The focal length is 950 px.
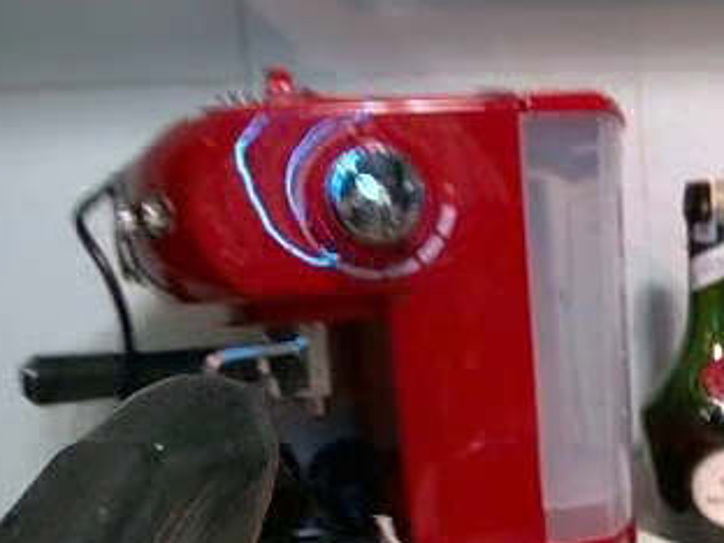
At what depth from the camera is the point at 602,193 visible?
1.499 feet

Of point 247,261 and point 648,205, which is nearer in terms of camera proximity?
point 247,261

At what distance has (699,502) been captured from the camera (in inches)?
21.98

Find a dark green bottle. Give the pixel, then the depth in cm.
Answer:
(711, 402), 56.2 cm

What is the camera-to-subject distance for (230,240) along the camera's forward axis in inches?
17.31

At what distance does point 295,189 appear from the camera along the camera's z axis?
433 mm

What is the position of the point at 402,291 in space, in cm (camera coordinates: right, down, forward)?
(1.9, 1.0, 43.6)

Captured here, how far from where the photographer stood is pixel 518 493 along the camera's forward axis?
43.9 centimetres

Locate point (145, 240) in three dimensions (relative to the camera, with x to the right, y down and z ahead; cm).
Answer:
(-10.1, -1.3, 46.9)

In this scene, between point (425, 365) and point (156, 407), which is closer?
point (156, 407)

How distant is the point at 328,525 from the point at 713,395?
9.78 inches

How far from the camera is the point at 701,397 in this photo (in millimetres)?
567

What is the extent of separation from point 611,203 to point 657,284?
214 millimetres

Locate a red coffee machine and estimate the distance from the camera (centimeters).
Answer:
(414, 353), 43.9 centimeters

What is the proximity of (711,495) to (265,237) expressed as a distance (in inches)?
12.63

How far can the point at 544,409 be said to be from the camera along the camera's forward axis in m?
0.443

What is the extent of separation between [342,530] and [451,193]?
0.653 feet

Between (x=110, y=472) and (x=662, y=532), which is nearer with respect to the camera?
(x=110, y=472)

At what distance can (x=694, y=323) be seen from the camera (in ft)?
1.931
